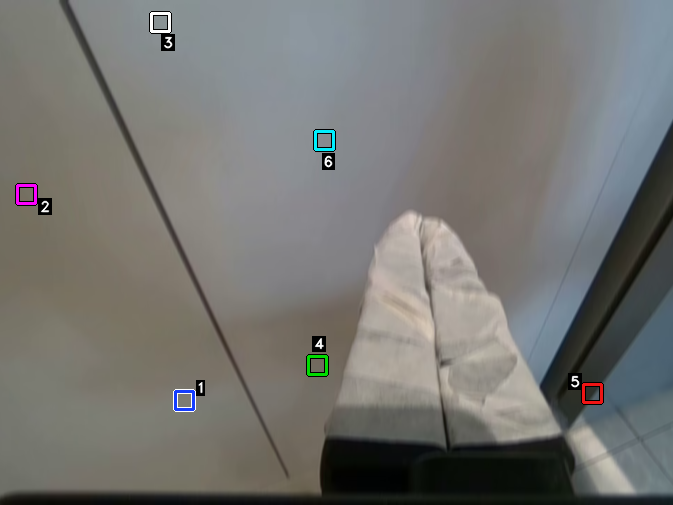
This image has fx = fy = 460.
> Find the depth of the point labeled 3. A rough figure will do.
~277mm
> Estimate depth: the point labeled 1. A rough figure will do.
~559mm
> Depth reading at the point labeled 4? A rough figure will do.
~600mm
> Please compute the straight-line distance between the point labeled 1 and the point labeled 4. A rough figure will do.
~165mm
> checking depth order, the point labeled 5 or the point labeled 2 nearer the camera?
the point labeled 2
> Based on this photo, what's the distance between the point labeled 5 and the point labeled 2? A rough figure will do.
~996mm
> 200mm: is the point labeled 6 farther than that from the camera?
yes
